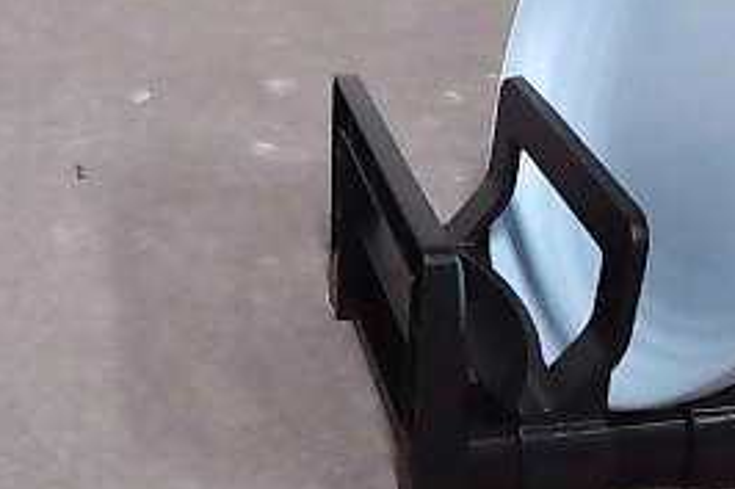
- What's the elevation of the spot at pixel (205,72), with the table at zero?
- Its height is 0.0 centimeters.
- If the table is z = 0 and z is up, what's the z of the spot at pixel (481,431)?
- Its height is 1.8 centimeters.
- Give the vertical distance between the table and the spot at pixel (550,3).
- It's 8.4 centimeters up.
